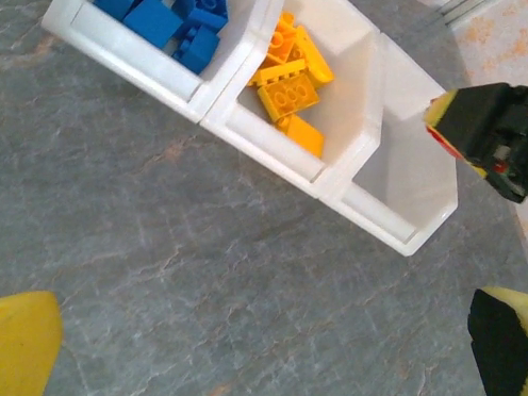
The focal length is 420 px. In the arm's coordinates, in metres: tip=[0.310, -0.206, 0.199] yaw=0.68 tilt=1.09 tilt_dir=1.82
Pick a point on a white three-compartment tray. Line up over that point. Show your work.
White three-compartment tray: at (383, 174)
Going straight down, the gripper lands at: (51, 348)
Offset right in the image ≈ 0.303 m
Offset up in the image ≈ 0.183 m
Image right, in the arm's axes = (cos(yaw), sin(yaw)) = (cos(0.68), sin(0.68)) = (0.778, 0.629)
Image up, in the arm's axes = (-sin(yaw), cos(yaw)) = (-0.629, 0.778)
Move = offset right × image right + offset up × image up = 0.303 × (0.778, 0.629) + 0.183 × (-0.629, 0.778) = (0.121, 0.333) m
New position = tip + move = (0.310, -0.206) + (0.121, 0.333) = (0.431, 0.127) m
Distance to move = √(0.121² + 0.333²) = 0.354 m
Lined up before the move (within 0.02 m)? 0.354 ≥ 0.02, so no
